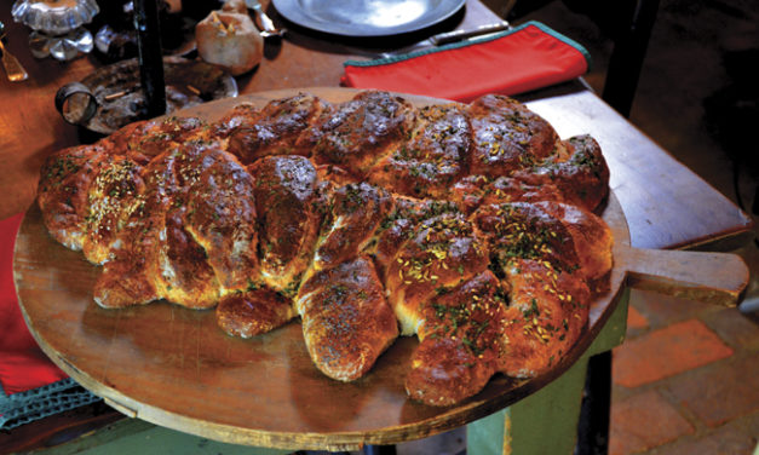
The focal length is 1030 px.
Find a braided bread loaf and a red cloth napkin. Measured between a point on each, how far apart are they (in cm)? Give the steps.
Braided bread loaf: at (352, 231), depth ≈ 83.0 cm
Red cloth napkin: at (477, 67), depth ≈ 125.0 cm
Difference in the image plane ≈ 24.2 cm
Depth difference = 125.0 − 83.0 = 42.0 cm
Total distance = √(difference in the image plane² + depth difference²) = √(24.2² + 42.0²) = 48.5 cm
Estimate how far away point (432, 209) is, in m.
0.86
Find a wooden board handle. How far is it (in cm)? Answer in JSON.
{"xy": [686, 274], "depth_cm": 84.5}
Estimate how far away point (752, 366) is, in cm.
160.8
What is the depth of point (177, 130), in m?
0.95
